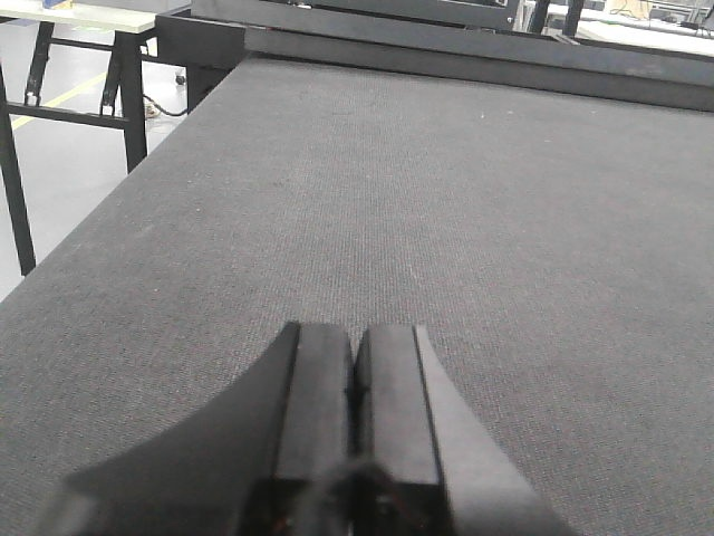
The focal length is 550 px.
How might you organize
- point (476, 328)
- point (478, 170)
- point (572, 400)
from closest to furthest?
point (572, 400) → point (476, 328) → point (478, 170)

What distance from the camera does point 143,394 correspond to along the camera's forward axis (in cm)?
25.7

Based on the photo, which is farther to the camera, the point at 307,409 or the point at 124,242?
the point at 124,242

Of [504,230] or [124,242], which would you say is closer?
[124,242]

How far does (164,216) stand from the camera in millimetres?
422

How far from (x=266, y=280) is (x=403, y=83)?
667mm

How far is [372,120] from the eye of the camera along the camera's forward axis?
0.724 metres

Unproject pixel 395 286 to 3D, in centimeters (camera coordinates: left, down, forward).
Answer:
(-3.4, 2.8, 36.0)

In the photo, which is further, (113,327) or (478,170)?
(478,170)

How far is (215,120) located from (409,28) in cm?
53.9

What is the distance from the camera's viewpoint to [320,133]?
648 millimetres

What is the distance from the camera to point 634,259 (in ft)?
1.452

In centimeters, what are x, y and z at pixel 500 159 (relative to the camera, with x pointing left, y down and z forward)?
(-17.8, -9.6, 62.8)

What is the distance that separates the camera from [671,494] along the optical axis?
259 mm

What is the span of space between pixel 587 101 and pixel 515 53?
0.510ft

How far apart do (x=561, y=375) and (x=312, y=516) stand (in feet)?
0.880

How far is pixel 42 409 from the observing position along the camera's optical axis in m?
0.248

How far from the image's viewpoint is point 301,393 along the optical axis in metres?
0.090

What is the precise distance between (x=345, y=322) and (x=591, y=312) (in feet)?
0.575

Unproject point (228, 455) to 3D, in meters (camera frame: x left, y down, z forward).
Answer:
(0.015, 0.027, 0.071)

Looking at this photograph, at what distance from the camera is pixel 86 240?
1.210 ft

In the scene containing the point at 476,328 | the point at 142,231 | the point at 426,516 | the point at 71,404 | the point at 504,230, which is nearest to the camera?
the point at 426,516

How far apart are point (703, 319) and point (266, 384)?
1.253ft
